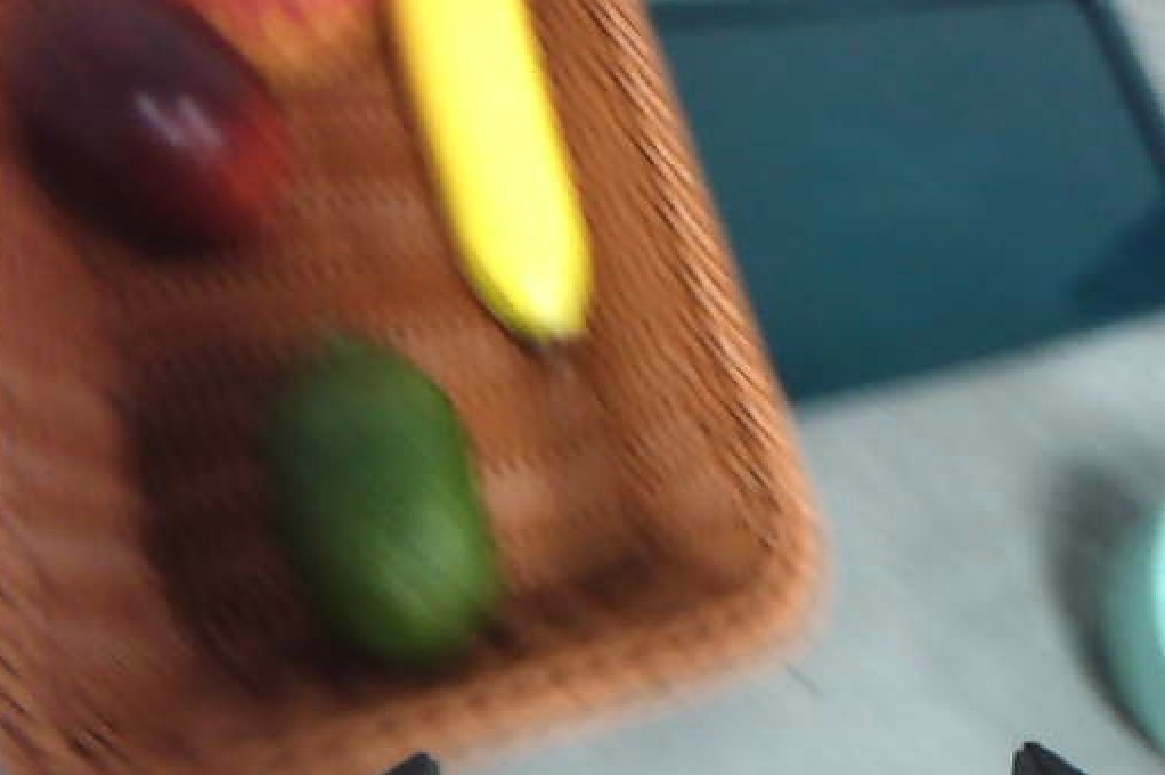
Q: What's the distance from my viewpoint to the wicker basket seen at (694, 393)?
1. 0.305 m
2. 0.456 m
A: 1
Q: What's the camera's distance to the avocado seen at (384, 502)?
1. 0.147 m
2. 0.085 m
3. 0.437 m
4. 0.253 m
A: 4
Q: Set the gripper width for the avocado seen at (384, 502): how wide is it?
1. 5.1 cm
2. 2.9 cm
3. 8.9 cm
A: 1
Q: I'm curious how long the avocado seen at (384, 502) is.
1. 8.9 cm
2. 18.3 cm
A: 1
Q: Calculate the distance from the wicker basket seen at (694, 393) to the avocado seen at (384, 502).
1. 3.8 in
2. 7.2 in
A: 1
